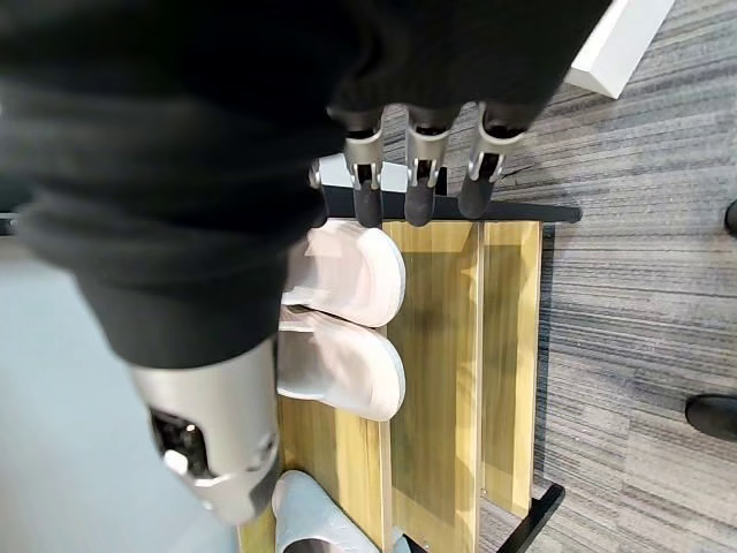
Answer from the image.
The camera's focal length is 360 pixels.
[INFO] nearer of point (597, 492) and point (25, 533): point (25, 533)
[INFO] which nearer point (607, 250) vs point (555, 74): point (555, 74)
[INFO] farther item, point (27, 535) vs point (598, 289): point (598, 289)
